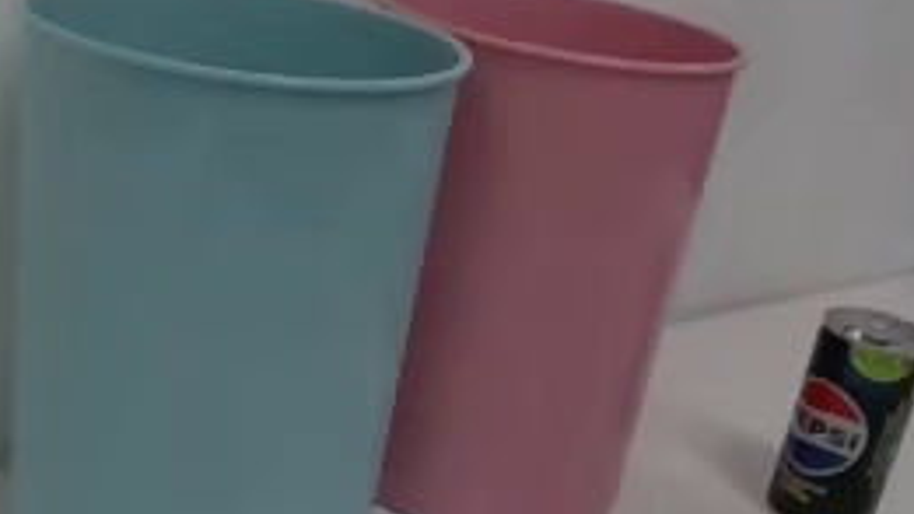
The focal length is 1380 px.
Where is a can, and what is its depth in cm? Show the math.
Location: (856, 396)
Edges: (795, 404), (901, 439)
Size in the image = √((901 - 795)² + (439 - 404)²) = 112 px
Real size ≈ 5.0 cm
Depth = focal length · real size / size in the image = 1380 · 5.0 / 112 = 61.6 cm
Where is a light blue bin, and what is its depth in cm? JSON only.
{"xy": [218, 257], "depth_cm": 44.7}
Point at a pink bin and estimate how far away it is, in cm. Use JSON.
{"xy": [569, 187], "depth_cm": 54.9}
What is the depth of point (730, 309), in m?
0.921
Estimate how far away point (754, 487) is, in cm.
69.9
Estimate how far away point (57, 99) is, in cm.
45.4
